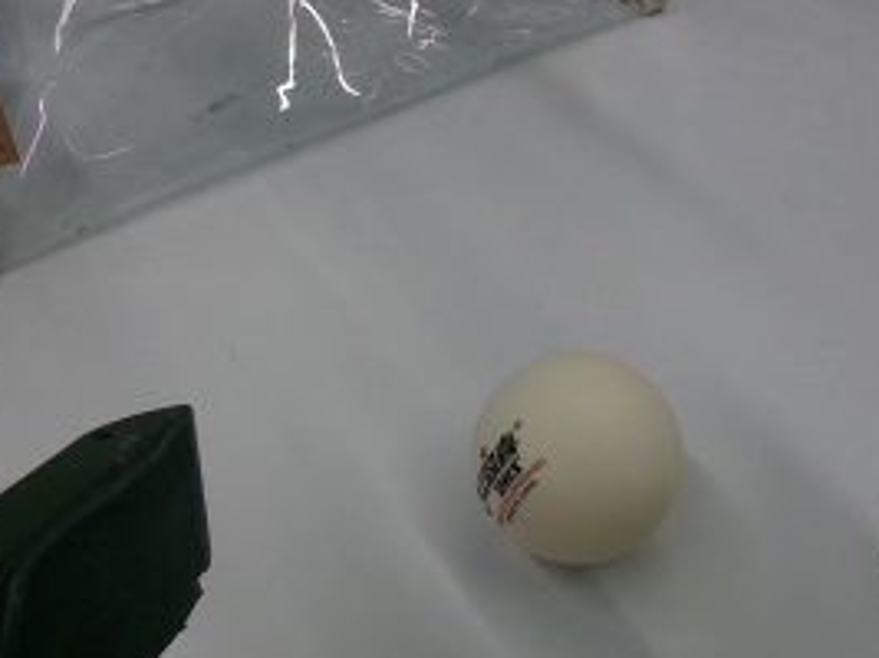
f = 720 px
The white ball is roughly 3.7 centimetres across.
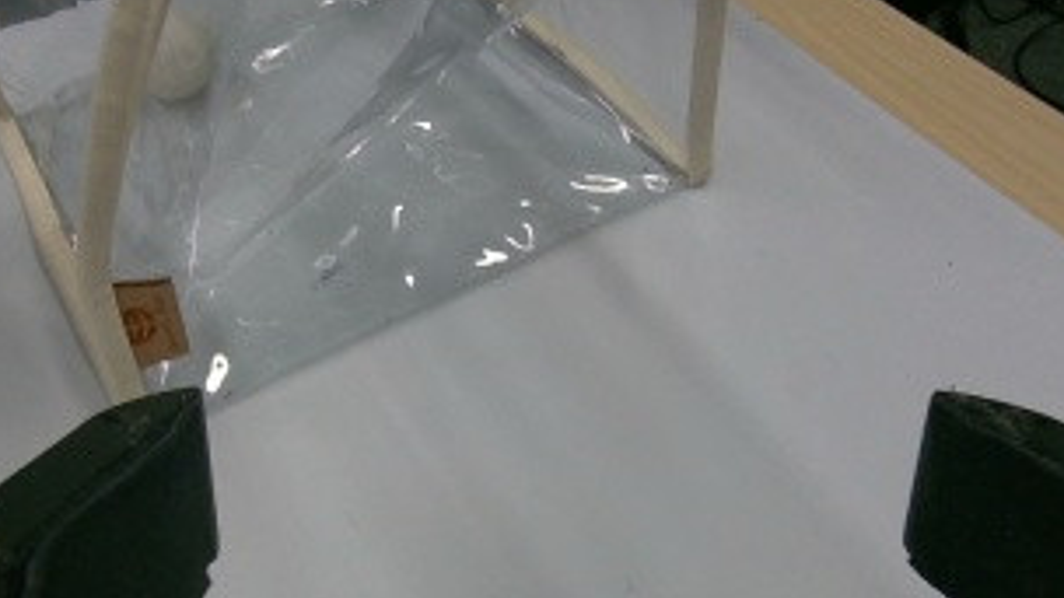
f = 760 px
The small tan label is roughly 1.8 centimetres across.
